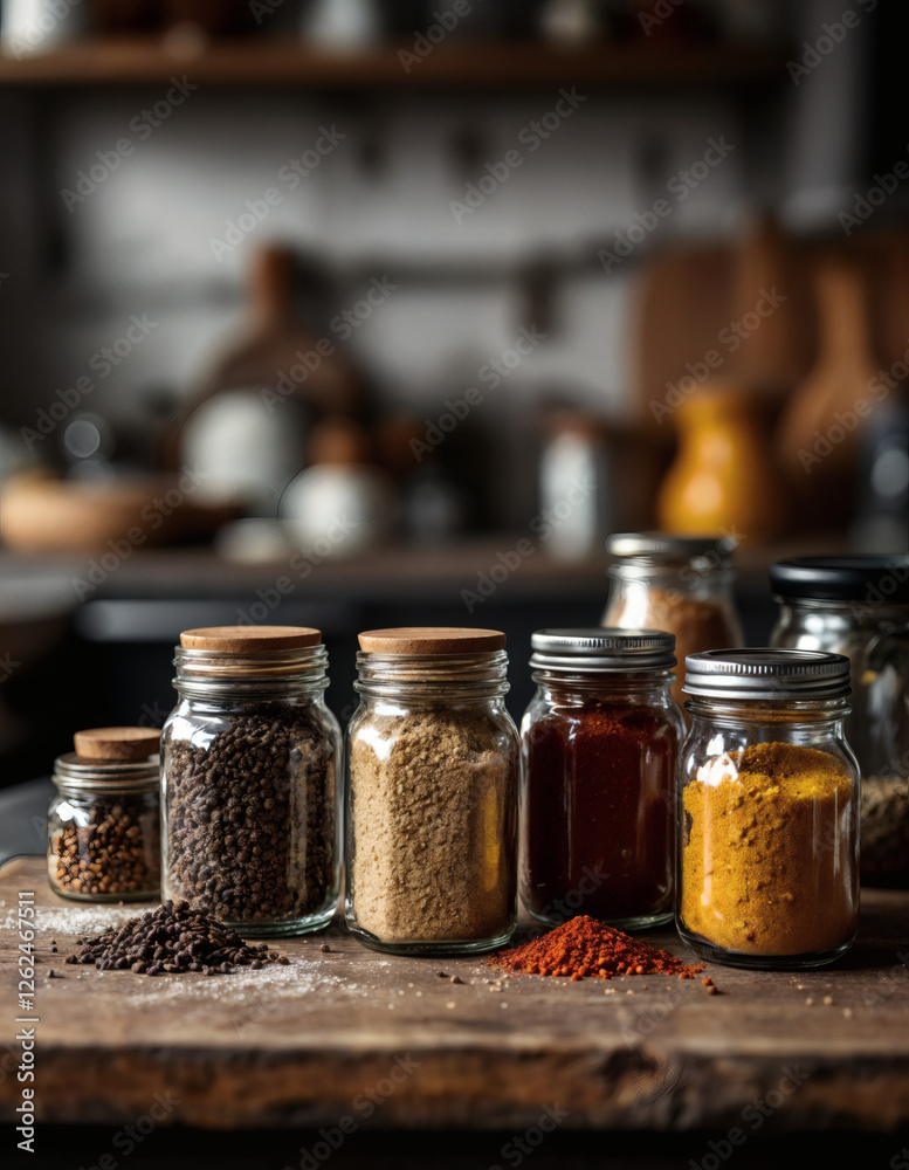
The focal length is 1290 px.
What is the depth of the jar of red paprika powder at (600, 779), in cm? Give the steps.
Endpoints: (613, 628), (598, 920)
Actual size ≈ 19.1 cm
Apparent size = √((613 − 598)² + (920 − 628)²) = 292 px
Distance from the camera = focal length × actual size / apparent size = 1290 × 19.1 / 292 = 84.4 cm
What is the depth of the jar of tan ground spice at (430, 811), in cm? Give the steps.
Endpoints: (432, 628), (430, 952)
Actual size ≈ 20.0 cm
Apparent size = √((432 − 430)² + (952 − 628)²) = 324 px
Distance from the camera = focal length × actual size / apparent size = 1290 × 20.0 / 324 = 79.6 cm
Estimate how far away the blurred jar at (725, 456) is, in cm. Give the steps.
Endpoints: (718, 386), (718, 535)
Actual size ≈ 29.4 cm
Apparent size = 535 − 386 = 149 px
Distance from the camera = focal length × actual size / apparent size = 1290 × 29.4 / 149 = 254.5 cm
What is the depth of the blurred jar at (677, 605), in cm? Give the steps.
Endpoints: (680, 536), (680, 707)
Actual size ≈ 13.1 cm
Apparent size = 707 − 536 = 171 px
Distance from the camera = focal length × actual size / apparent size = 1290 × 13.1 / 171 = 98.8 cm
